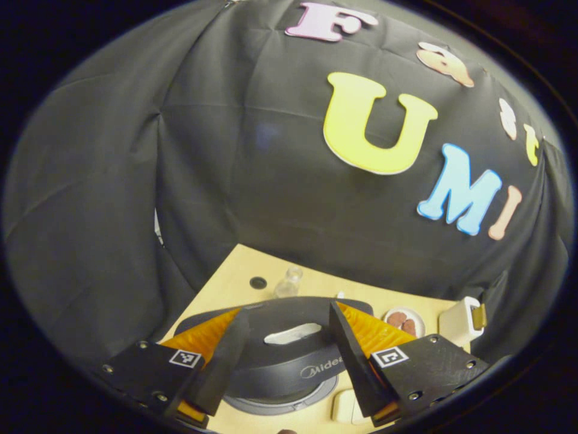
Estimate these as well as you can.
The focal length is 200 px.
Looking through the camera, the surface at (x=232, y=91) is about 466 mm away.
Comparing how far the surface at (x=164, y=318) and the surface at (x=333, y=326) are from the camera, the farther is the surface at (x=164, y=318).
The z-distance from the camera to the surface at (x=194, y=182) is 634 mm.
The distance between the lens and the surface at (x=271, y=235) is 691 mm.
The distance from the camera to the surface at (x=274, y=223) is 666 mm.
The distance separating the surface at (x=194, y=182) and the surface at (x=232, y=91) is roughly 391 mm.
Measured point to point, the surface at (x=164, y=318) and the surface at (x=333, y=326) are 1128 mm apart.
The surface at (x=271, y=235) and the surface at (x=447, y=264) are 787 mm apart.
